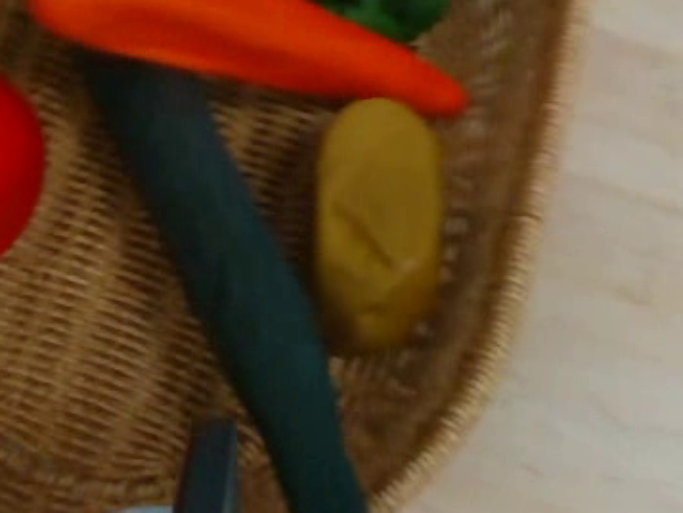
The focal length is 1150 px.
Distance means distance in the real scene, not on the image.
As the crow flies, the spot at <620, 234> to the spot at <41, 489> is 25.0 cm.
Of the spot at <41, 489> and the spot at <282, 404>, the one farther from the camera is the spot at <41, 489>.
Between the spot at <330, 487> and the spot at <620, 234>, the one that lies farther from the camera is the spot at <620, 234>.
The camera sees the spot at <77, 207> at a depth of 44.2 cm.
